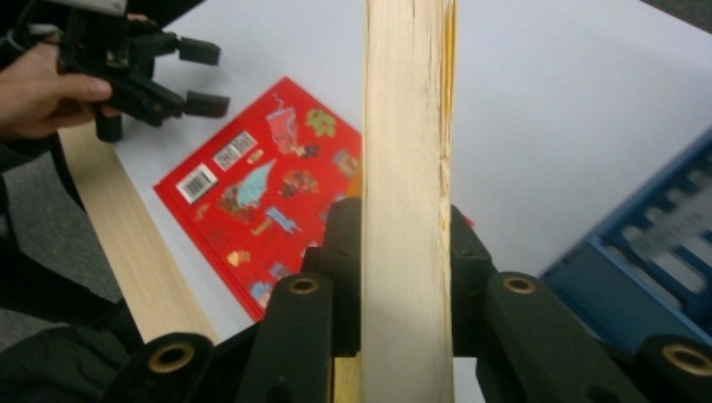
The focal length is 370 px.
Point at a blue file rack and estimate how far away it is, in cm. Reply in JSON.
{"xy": [633, 289], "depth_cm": 18.4}
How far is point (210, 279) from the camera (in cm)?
31.7
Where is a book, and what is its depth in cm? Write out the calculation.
Pixel: (247, 195)
Opposite edges: (205, 254), (352, 129)
Span in the image = √((352 - 205)² + (254 - 129)²) = 193 px
Actual span ≈ 17.3 cm
Depth = focal length · actual span / span in the image = 370 · 17.3 / 193 = 33.2 cm
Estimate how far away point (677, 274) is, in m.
0.255
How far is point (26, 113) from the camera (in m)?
0.302
